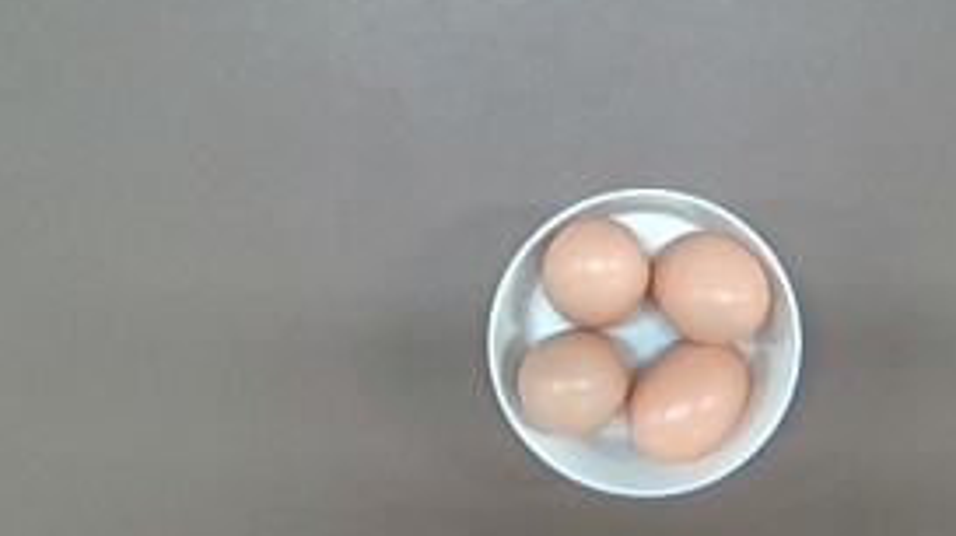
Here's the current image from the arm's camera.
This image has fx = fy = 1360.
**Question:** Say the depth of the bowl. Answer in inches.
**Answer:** 21.2 inches or so.

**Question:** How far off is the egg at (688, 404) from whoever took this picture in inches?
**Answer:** Somewhere near 20.6 inches.

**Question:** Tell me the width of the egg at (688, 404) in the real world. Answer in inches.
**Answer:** About 1.8 inches across.

